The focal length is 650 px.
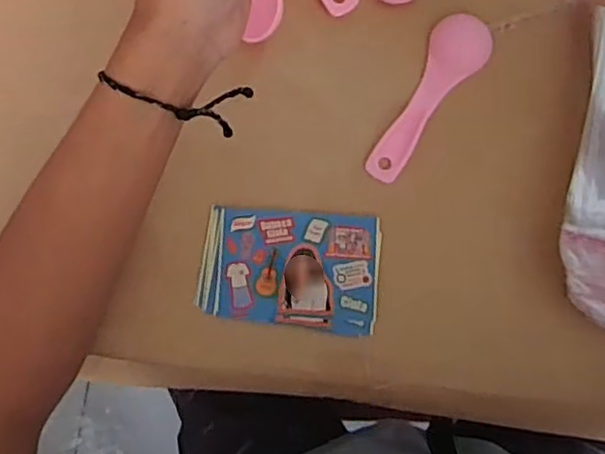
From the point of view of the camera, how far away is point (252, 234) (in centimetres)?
38.1

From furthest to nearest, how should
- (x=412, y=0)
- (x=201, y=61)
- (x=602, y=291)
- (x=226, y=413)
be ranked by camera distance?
(x=226, y=413) > (x=412, y=0) > (x=602, y=291) > (x=201, y=61)

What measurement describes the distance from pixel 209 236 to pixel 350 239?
8.3 cm

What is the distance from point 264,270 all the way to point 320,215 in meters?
0.046

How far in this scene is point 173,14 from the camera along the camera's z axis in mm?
279

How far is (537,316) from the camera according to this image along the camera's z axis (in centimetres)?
40.3

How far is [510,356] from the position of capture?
404 millimetres

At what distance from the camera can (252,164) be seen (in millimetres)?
386

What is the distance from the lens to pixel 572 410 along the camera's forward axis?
1.343 ft

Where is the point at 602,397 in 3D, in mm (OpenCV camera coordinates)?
(182, 104, 409)

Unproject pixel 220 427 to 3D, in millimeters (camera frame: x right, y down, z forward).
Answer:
(-80, 196, 638)

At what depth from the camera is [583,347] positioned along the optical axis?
0.405m

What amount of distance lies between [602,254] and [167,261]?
0.244 m

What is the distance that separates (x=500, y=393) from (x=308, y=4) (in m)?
0.265

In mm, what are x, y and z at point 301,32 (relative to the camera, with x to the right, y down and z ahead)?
(-1, -119, 395)

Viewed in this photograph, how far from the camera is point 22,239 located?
1.051 ft

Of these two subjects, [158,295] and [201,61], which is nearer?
[201,61]

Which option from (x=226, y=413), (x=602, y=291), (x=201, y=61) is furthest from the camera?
(x=226, y=413)

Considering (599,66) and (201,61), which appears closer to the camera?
(201,61)

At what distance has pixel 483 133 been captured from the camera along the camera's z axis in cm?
39.9

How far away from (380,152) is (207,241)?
116 millimetres

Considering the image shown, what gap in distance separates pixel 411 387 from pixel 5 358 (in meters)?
0.227

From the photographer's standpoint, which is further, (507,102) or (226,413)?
(226,413)
